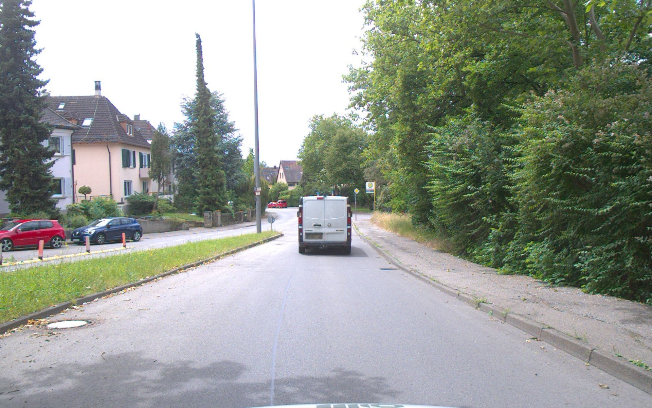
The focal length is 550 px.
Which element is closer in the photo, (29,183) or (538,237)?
(538,237)

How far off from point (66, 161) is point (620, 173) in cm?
3868

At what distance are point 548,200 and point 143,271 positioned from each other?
826 centimetres

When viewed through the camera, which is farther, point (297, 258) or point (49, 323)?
point (297, 258)

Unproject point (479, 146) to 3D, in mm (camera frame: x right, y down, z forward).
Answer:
(3796, -1331, 14040)

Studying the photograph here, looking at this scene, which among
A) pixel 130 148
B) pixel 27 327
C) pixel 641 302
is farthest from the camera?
pixel 130 148

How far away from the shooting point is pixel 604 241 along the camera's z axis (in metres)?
9.02

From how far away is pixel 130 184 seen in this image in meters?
53.9

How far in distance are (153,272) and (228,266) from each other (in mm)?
3034

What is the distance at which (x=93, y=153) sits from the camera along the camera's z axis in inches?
1988

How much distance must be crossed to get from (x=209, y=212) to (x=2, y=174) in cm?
1721

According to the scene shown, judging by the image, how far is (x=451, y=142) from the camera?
52.7 ft

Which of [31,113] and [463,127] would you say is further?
[31,113]

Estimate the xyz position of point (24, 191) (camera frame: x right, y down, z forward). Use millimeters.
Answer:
(-18374, -511, 32803)

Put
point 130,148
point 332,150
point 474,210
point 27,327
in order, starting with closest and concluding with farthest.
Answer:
point 27,327 → point 474,210 → point 130,148 → point 332,150

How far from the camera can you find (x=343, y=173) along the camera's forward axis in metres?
77.8

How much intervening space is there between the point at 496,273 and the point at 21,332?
9157 millimetres

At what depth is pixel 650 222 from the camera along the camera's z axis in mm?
8454

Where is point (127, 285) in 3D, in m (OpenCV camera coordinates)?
(-3.76, 1.49, 10.11)

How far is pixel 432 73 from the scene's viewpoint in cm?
1624

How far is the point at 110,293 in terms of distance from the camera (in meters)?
9.28

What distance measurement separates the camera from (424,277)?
1200 cm

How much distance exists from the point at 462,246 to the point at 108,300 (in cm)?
1227
